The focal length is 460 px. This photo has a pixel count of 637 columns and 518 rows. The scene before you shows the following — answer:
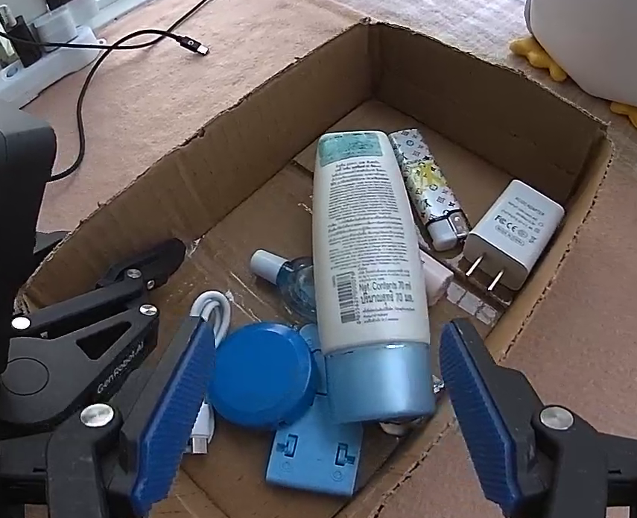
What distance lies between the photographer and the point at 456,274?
0.230m

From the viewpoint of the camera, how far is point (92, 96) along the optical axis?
0.343 metres

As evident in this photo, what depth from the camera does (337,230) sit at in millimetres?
201

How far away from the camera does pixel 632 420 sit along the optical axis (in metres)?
0.185

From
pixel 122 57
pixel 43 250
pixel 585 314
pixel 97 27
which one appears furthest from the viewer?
pixel 97 27

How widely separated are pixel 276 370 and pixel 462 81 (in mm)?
189

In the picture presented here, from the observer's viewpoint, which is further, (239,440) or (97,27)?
(97,27)

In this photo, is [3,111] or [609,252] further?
[609,252]

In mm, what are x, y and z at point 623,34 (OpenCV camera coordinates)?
(214, -149, 240)

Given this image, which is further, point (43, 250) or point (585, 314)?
point (585, 314)

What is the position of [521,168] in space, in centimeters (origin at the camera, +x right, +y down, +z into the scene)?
(12.1, -5.2, 25.1)

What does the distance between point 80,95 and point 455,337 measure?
1.216 ft

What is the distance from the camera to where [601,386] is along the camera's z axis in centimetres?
19.7

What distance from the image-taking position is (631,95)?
26.9 cm

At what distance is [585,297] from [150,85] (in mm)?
349

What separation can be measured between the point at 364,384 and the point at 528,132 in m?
0.167

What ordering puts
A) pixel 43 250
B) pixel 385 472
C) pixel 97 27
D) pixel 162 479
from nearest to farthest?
pixel 162 479 < pixel 385 472 < pixel 43 250 < pixel 97 27

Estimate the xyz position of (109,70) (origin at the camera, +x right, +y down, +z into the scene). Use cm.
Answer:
(-19.1, -16.5, 36.0)

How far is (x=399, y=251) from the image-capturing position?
195mm

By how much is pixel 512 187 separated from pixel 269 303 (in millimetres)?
140

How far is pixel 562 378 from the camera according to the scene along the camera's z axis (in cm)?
20.3

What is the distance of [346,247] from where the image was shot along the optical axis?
7.73 inches

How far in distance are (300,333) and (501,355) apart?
0.096 meters
